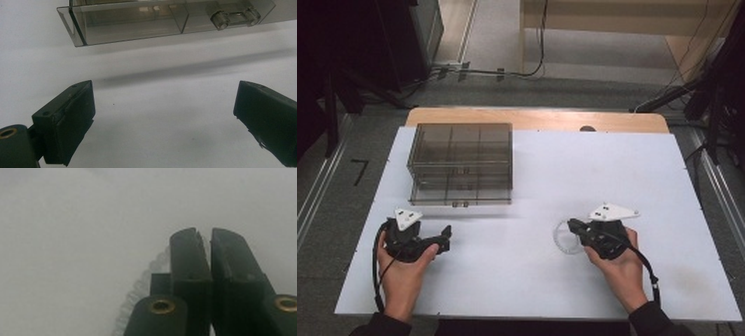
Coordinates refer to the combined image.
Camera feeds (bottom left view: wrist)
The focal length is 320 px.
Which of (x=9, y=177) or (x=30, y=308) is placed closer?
(x=30, y=308)

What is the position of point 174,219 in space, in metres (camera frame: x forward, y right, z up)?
(0.171, 0.014, 0.017)

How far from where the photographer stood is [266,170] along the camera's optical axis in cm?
18.1

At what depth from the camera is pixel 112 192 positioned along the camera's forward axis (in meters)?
0.189

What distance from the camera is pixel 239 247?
9.3 cm

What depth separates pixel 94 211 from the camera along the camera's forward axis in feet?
0.599

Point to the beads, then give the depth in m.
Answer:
(140, 287), 0.152 m

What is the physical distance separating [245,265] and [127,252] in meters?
0.088

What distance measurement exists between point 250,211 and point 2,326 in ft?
0.436

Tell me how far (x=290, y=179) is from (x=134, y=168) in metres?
0.091

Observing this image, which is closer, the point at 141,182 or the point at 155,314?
the point at 155,314

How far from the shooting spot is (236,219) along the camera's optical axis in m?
0.165

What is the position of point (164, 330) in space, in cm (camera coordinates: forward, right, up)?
(6.6, 0.3, -1.6)

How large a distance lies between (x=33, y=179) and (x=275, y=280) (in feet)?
0.503

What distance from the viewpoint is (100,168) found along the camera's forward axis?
201mm

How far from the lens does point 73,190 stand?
0.194 m

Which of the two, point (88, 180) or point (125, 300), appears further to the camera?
point (88, 180)

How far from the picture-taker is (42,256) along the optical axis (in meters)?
0.171
